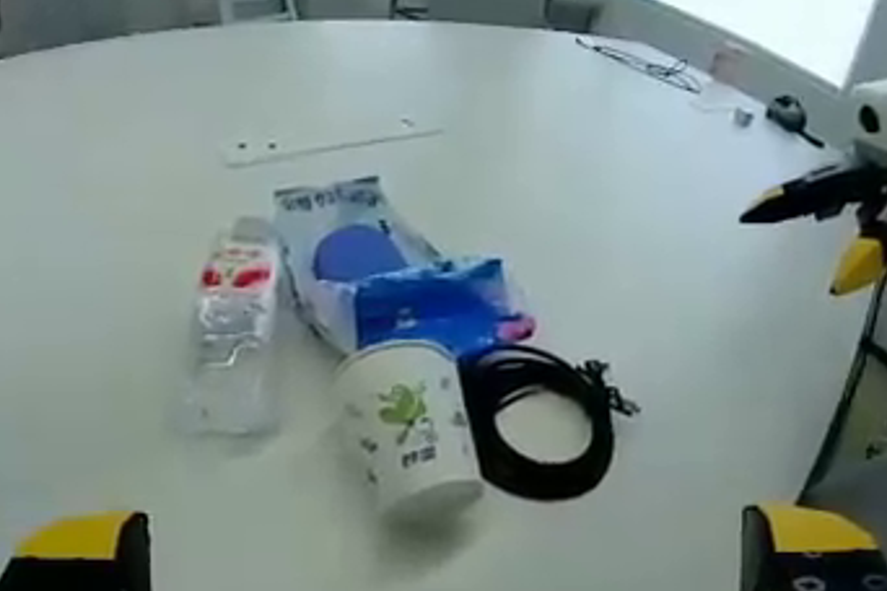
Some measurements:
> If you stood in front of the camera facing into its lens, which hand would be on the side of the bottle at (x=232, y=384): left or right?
right
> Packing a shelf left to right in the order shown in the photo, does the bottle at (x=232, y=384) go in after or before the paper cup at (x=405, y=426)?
before
